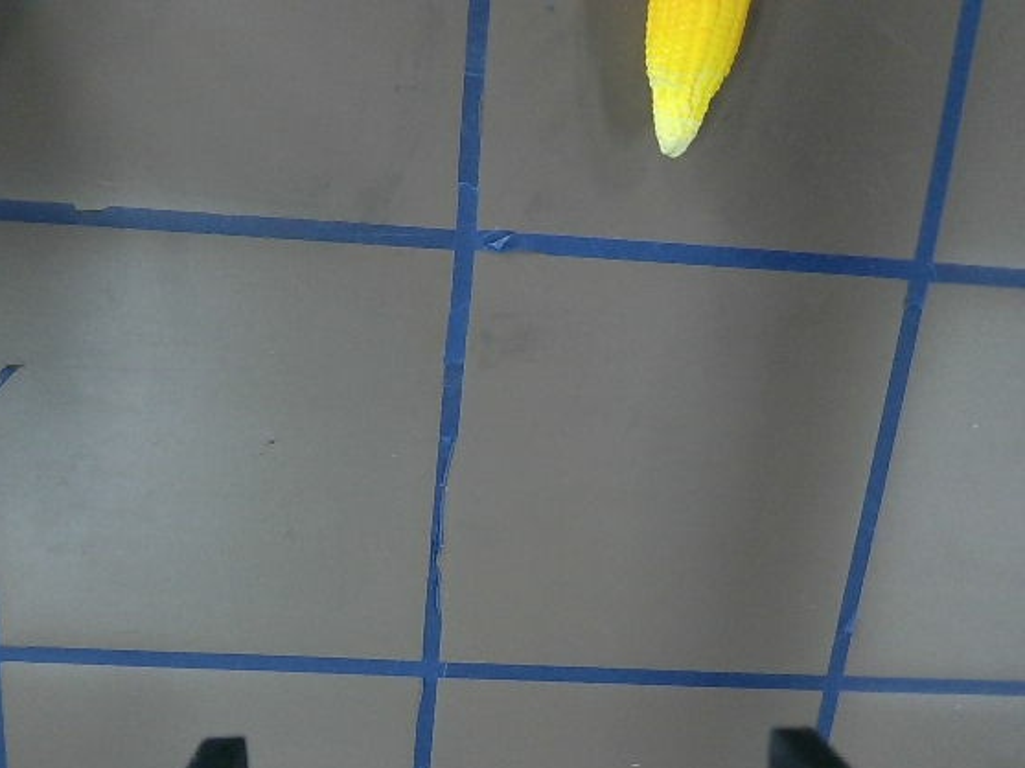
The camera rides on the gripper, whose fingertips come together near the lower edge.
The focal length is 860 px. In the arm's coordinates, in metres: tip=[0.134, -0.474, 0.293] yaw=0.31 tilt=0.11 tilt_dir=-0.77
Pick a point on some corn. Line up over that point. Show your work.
Corn: at (691, 35)
Spot straight below the gripper: (437, 442)
Error right in the picture ~ 0.112 m
Error up in the picture ~ 0.186 m
Picture right, in the arm's axes = (cos(yaw), sin(yaw)) = (cos(0.31), sin(0.31)) = (0.952, 0.305)
Picture up, in the arm's axes = (-sin(yaw), cos(yaw)) = (-0.305, 0.952)
Move = error right * picture right + error up * picture up = 0.112 * (0.952, 0.305) + 0.186 * (-0.305, 0.952) = (0.050, 0.211) m
Goal = tip + move = (0.134, -0.474) + (0.050, 0.211) = (0.184, -0.263) m
Length of the move = sqrt(0.050**2 + 0.211**2) = 0.217 m
Already lined up (within 0.02 m)? 0.217 >= 0.02, so no
